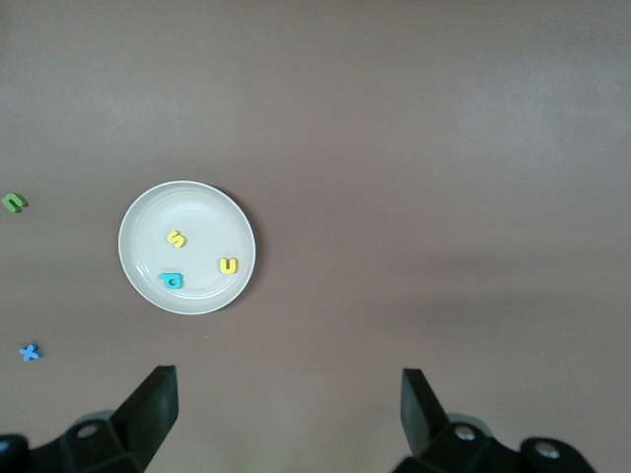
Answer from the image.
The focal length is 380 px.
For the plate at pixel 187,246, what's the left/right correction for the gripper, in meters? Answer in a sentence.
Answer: For the fingers to line up with the plate at pixel 187,246, the hand should shift 0.180 meters to the left.
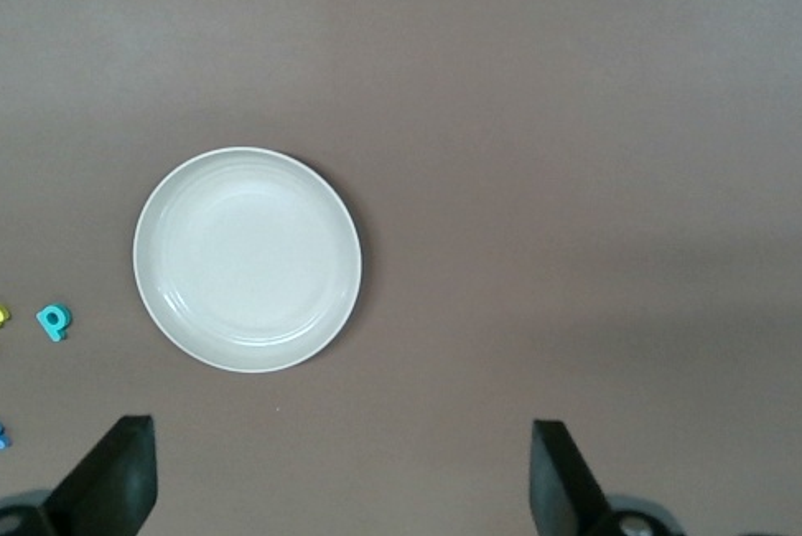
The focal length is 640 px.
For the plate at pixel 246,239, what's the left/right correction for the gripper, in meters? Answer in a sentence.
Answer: For the fingers to line up with the plate at pixel 246,239, the hand should shift 0.114 meters to the left.
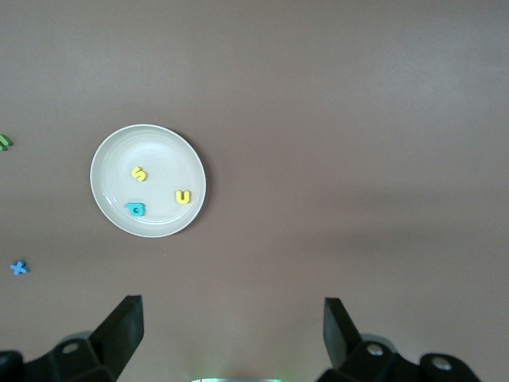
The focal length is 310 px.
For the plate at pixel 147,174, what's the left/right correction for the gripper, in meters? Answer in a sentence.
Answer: For the fingers to line up with the plate at pixel 147,174, the hand should shift 0.178 meters to the left.
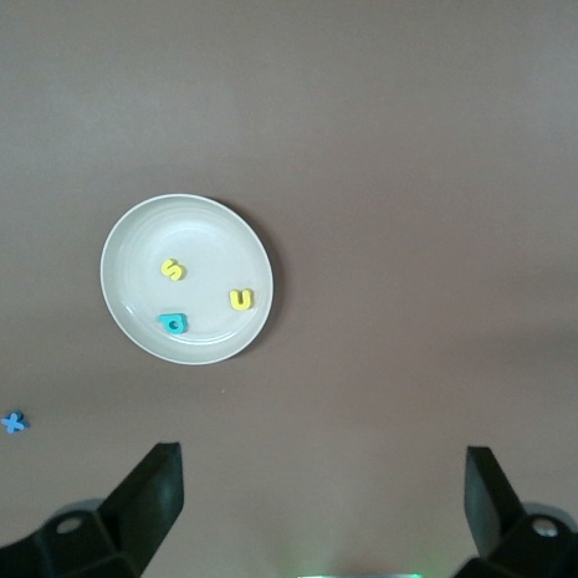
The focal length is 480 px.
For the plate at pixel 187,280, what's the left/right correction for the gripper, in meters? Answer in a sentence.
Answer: For the fingers to line up with the plate at pixel 187,280, the hand should shift 0.188 meters to the left.
